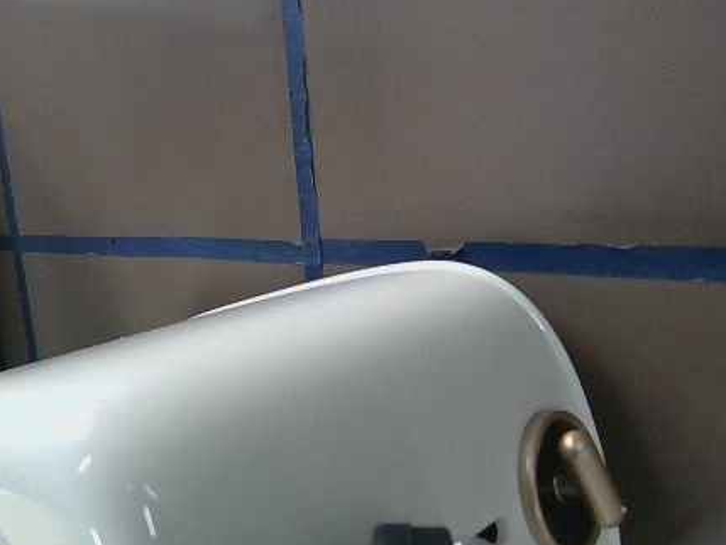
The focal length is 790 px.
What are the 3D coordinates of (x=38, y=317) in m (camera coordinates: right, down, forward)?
(-0.193, 0.027, 0.466)

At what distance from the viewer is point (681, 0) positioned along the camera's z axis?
0.21 metres

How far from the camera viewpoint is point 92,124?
394mm

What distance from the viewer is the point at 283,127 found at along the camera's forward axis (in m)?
0.31

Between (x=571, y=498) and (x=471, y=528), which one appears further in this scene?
(x=571, y=498)

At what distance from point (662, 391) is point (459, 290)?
0.221ft

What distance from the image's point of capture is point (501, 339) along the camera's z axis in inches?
8.67

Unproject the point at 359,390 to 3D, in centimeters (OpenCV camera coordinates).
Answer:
(-0.1, 2.7, 17.8)

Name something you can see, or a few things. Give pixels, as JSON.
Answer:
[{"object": "clear knob", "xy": [571, 484]}]

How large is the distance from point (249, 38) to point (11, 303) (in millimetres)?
267

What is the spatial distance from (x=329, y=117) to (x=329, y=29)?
0.03 m

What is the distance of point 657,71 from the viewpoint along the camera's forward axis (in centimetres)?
21.9

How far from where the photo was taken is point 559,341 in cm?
25.2

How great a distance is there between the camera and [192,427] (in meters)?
0.15

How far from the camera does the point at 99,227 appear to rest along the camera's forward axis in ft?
1.34

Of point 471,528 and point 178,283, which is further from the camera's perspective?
point 178,283

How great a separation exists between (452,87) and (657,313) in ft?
0.32

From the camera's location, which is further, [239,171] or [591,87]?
[239,171]
